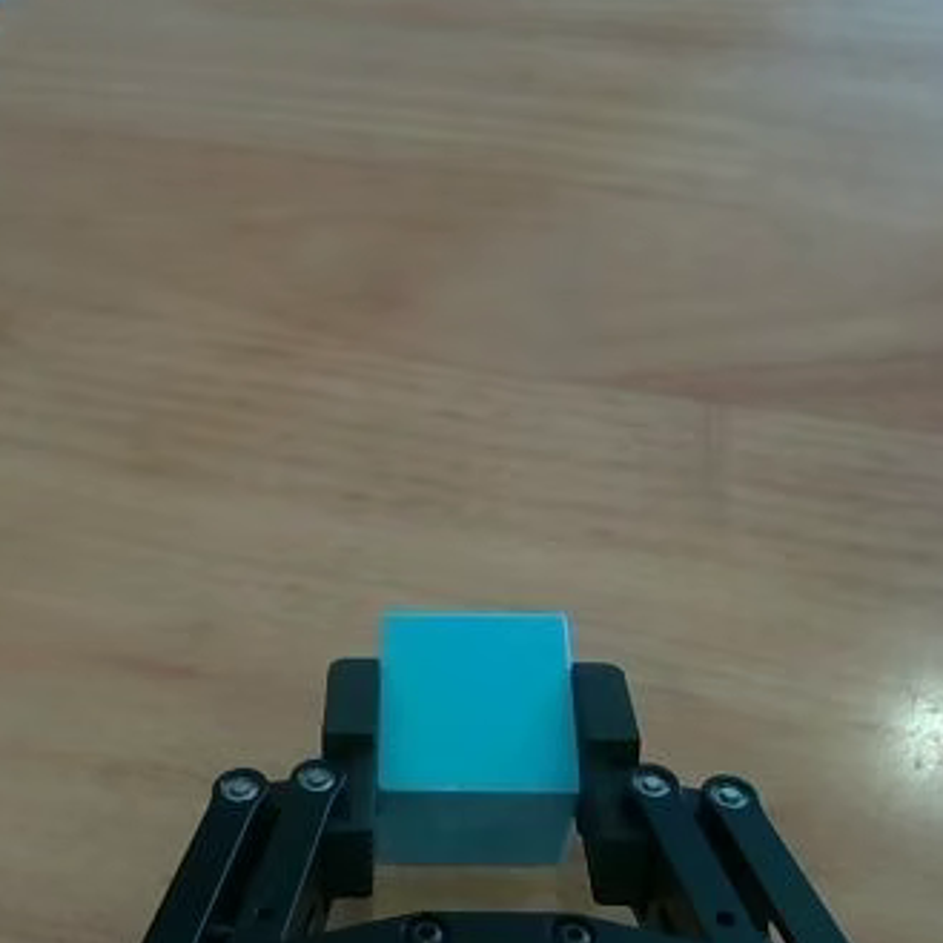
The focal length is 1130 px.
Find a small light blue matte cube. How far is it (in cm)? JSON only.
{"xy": [480, 735], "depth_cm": 16.7}
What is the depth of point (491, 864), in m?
0.179
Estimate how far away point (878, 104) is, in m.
0.341
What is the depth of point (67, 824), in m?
0.189
